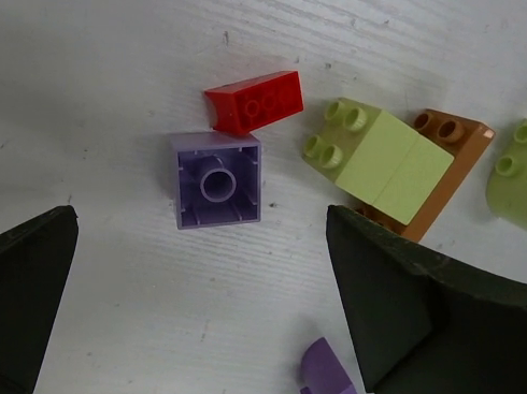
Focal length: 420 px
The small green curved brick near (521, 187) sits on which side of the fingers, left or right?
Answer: right
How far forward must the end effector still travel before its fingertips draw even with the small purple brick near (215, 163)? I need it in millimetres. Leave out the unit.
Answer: 17
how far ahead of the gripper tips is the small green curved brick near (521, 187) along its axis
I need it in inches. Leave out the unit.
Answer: 1.1
